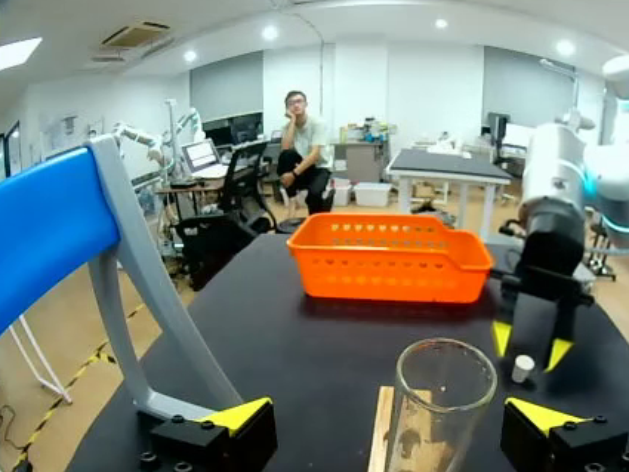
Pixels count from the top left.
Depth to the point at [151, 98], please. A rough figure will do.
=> That's 481 cm.
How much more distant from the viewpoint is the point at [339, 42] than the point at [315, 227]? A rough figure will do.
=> 393 cm, approximately.
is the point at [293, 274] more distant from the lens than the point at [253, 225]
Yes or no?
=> no
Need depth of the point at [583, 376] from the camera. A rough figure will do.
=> 24 cm, roughly.
